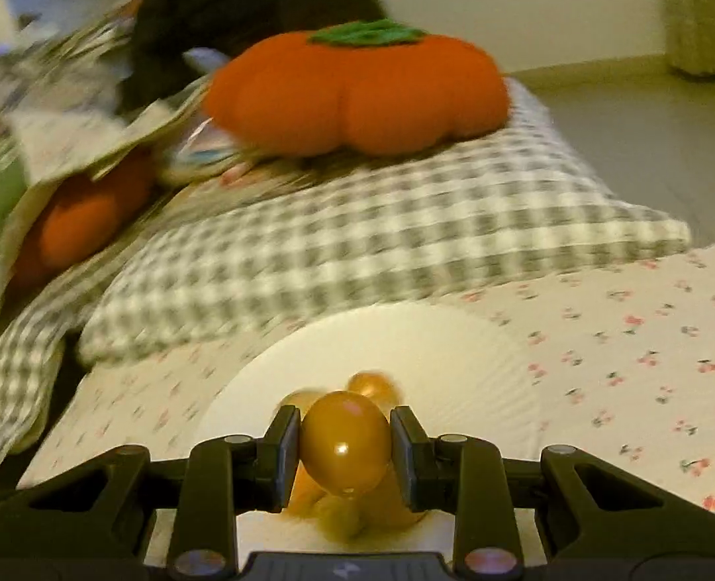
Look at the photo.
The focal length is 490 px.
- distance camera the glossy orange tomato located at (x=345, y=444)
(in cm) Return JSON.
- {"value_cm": 12.6}
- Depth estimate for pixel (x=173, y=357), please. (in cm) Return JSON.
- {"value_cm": 45.0}
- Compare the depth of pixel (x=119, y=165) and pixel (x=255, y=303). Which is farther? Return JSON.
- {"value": "pixel (x=119, y=165)"}
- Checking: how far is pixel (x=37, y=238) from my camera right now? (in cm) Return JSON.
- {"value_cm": 56.4}
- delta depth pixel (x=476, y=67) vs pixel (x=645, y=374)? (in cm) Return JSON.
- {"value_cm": 21.1}
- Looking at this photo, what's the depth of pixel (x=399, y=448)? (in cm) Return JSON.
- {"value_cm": 11.7}
